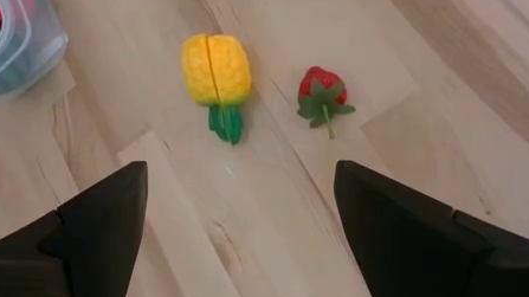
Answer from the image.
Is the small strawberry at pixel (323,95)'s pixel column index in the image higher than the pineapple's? Yes
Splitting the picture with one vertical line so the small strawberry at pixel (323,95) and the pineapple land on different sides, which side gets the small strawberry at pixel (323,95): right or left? Right
